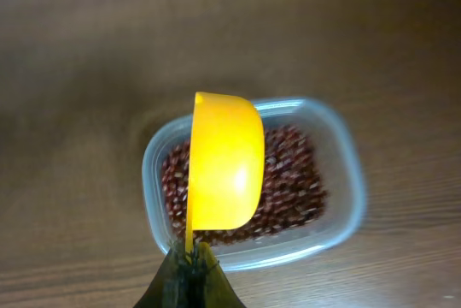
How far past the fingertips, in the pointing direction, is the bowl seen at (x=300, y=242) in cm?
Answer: About 8.6 centimeters.
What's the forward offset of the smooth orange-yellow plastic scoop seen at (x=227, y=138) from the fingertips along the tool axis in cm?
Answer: About 2.2 centimeters.
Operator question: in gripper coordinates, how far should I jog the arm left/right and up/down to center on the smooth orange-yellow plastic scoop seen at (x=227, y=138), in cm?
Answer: Right by 1.2 centimeters; up by 3.5 centimeters.
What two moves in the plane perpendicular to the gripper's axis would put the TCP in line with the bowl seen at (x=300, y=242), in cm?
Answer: Right by 7.7 centimeters; down by 7.3 centimeters.
